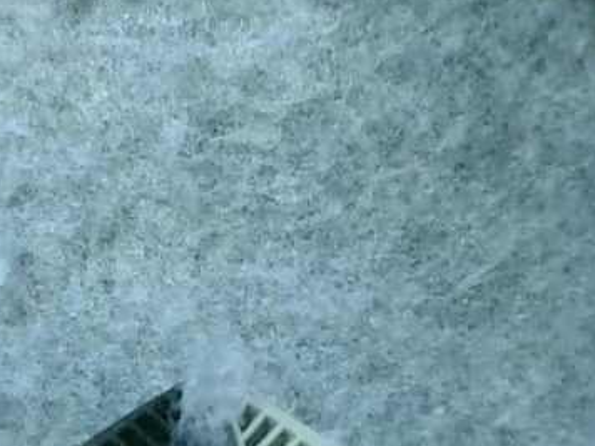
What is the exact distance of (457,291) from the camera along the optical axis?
13.1 cm

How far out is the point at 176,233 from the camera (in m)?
0.134

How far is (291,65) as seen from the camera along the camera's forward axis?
13.8 cm

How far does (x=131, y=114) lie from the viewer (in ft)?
0.452

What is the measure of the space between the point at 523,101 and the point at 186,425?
0.265 feet

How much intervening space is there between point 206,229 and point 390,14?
50mm

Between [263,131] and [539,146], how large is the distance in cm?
4.7

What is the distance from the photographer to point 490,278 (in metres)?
0.131

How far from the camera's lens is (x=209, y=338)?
13.2 centimetres

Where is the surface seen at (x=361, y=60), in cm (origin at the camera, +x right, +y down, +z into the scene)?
(1.1, -2.8, 13.7)

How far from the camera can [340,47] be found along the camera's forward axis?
13.8 centimetres

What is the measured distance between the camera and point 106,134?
138 millimetres

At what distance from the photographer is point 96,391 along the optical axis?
131 millimetres

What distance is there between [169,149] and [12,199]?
0.031m

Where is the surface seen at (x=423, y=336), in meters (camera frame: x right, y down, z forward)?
(0.022, 0.020, 0.130)

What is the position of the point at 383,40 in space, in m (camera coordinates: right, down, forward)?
(0.015, -0.032, 0.138)

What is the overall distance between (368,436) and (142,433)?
4.0 cm

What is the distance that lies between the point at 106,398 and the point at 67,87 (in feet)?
0.188
